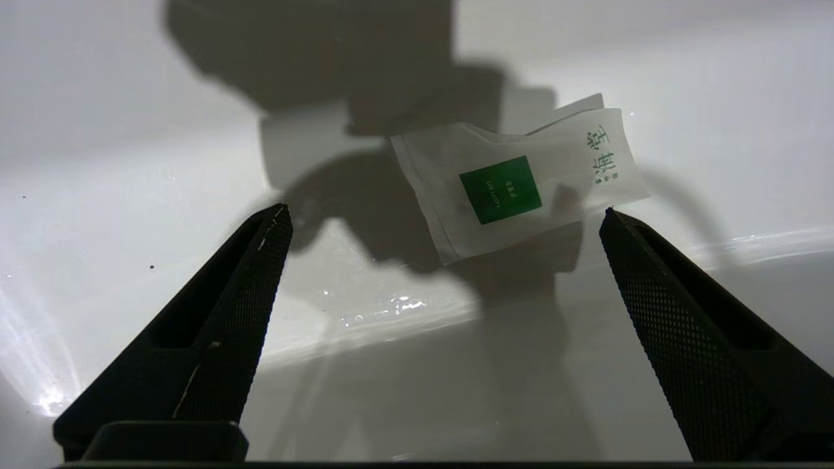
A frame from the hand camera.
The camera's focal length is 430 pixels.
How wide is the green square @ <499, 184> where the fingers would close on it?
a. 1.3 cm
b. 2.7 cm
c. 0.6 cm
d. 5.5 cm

b

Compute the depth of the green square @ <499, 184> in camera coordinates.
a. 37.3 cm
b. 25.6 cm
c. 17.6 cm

c

